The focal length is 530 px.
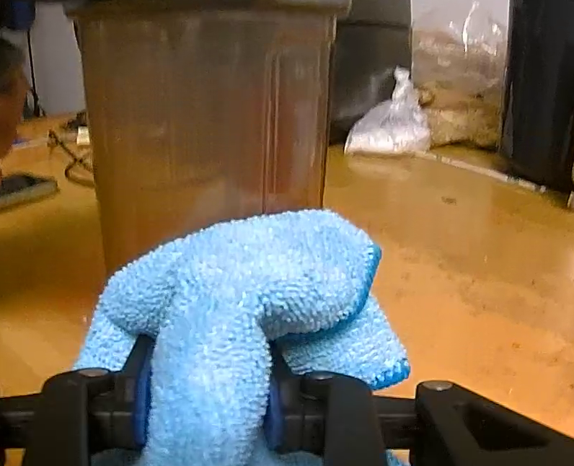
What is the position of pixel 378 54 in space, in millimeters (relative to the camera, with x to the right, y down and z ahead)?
(126, -232, 673)

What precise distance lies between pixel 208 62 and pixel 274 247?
5.6cm

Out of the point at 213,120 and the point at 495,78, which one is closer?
the point at 213,120

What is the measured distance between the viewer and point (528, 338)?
0.27 metres

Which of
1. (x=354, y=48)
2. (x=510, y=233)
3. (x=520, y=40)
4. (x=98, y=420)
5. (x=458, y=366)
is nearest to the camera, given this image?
(x=98, y=420)

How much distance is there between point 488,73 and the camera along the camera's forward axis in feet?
2.61

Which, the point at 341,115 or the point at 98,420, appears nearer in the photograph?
the point at 98,420

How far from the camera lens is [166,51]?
0.14m

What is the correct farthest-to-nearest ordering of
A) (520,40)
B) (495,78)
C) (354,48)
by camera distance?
(495,78)
(354,48)
(520,40)

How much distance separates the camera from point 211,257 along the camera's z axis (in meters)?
0.12

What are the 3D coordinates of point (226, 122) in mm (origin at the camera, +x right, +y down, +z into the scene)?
(-17, -32, 150)

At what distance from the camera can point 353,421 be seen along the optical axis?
0.08 meters

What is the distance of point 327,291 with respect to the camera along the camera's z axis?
0.12 metres

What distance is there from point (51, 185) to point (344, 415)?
457 millimetres

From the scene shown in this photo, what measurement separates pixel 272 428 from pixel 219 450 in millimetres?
11

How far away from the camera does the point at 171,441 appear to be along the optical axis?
0.09 meters

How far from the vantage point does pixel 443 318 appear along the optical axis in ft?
0.95

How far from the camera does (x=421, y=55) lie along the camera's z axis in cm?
83.0

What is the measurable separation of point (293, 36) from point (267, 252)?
0.07 m

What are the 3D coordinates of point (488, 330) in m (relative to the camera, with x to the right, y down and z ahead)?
(0.113, 0.053, 0.280)

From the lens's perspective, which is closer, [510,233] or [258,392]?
[258,392]

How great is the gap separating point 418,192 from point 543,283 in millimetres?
202

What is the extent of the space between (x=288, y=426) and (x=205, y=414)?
0.051 feet
